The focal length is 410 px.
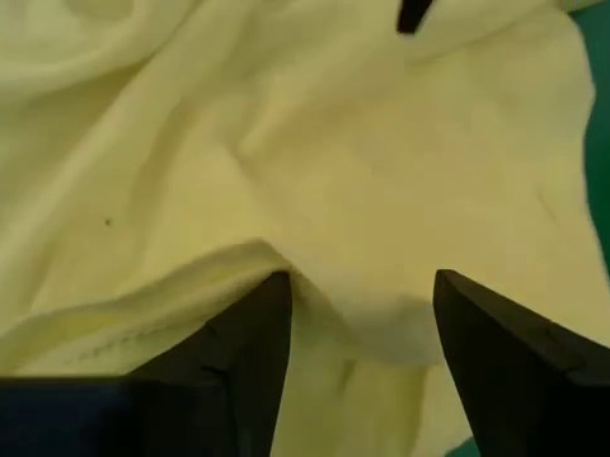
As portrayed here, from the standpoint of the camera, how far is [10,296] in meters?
0.101

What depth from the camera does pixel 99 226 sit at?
0.352ft

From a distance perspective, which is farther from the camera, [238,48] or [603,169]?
[603,169]

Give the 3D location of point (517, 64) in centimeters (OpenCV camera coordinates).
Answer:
(7.9, -6.1, 14.8)

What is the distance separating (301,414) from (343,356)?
2.0 cm

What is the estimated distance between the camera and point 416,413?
12.4 centimetres

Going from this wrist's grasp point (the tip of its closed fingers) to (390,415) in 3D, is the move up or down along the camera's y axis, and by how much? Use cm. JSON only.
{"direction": "down", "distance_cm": 3.8}

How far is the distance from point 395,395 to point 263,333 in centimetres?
6.9

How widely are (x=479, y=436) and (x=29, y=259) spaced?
11.0 centimetres

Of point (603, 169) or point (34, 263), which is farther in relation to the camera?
point (603, 169)

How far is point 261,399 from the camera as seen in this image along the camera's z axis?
75 millimetres

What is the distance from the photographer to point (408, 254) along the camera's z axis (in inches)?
4.85

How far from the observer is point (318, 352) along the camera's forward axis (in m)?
0.120

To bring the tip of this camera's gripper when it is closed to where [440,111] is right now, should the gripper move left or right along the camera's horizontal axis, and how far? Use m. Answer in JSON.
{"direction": "right", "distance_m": 0.031}

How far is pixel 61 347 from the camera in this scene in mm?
102

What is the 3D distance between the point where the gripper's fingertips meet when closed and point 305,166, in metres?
0.042

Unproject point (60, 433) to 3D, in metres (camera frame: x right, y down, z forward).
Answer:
(-0.021, 0.018, 0.036)

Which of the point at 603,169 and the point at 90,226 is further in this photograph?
the point at 603,169

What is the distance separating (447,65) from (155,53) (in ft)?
0.310

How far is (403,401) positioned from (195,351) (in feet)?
0.273

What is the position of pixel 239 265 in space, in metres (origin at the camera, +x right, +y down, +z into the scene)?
(-0.017, 0.010, 0.107)

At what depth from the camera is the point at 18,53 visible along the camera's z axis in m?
0.105

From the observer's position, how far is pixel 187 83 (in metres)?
0.112

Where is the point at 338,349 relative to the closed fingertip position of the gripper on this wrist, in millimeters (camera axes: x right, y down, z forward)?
(-5, 17, 13)
